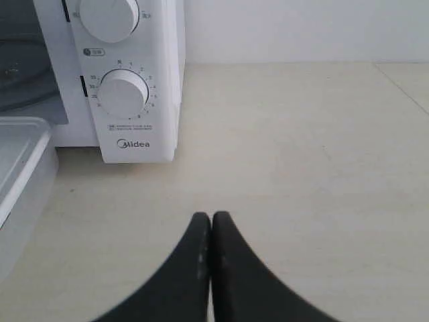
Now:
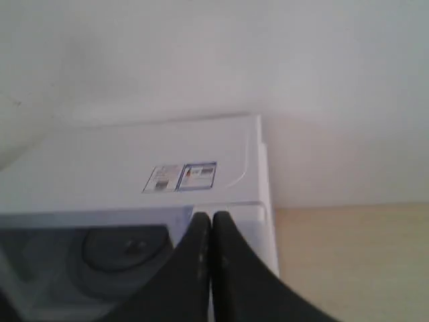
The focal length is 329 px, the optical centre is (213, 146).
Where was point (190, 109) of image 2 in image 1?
out of view
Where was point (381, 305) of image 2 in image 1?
[286, 127]
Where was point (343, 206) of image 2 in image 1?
[258, 62]
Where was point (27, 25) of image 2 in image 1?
out of view
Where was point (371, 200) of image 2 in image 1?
[287, 56]
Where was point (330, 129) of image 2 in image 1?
out of view
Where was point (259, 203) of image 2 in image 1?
out of view
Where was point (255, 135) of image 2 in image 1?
out of view
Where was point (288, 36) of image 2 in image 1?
out of view
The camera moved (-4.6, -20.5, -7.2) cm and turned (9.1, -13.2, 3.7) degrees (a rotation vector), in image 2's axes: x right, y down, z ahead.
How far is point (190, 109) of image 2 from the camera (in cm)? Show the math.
Same point in image 1: out of view, so can't triangulate
Estimated depth ~ 65.5 cm
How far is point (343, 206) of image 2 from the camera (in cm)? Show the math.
Same point in image 1: (258, 62)
Lens distortion: small
Corrected for the turn = (258, 62) rotated by (-9.1, 13.2, -3.7) degrees = (333, 108)
Shift in y = 108 - 206 = -98 px
Pixels from centre = 108 - 146 = -38 px
Depth = (focal length * move down - pixels from centre * move ahead) / shift = (329 * (-20.5) - (-38) * (-7.2)) / (-98) = (-6744.5 - 273.6) / (-98) = -7018.1 / (-98) = 71.6 cm
